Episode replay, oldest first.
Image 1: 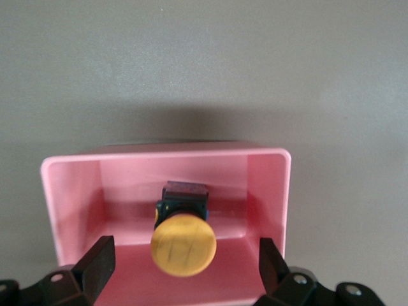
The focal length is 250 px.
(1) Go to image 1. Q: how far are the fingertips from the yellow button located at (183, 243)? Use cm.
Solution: 2.4cm
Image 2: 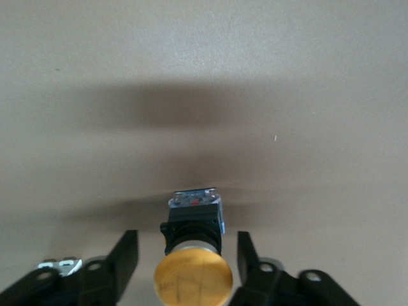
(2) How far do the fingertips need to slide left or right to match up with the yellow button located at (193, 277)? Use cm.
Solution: 0.5cm to the right
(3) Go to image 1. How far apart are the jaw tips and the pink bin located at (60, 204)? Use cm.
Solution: 8.3cm
